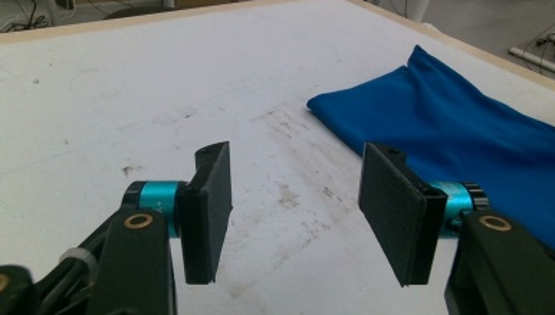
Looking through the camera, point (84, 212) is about 19 cm away.
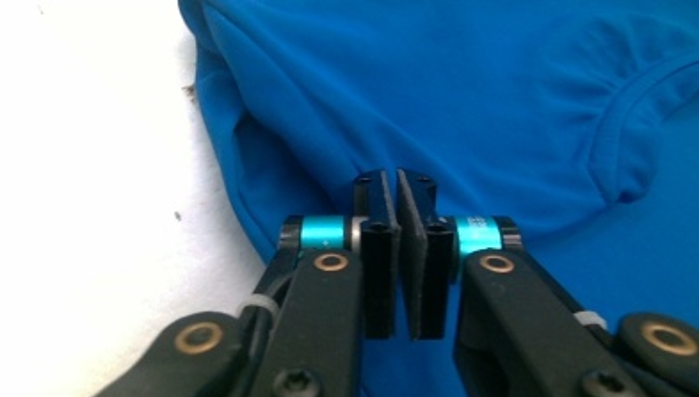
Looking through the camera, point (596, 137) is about 15 cm away.
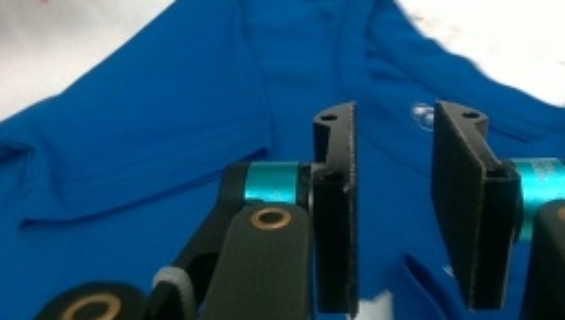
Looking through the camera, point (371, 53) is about 23 cm away.
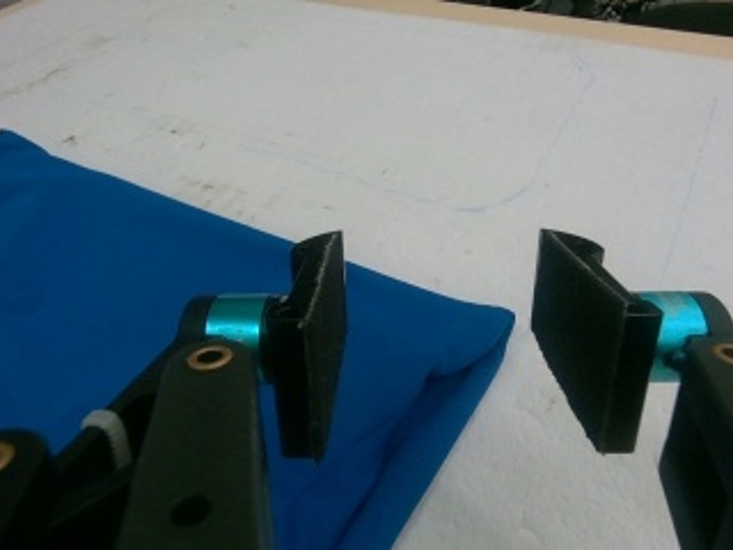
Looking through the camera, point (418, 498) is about 16 cm away.
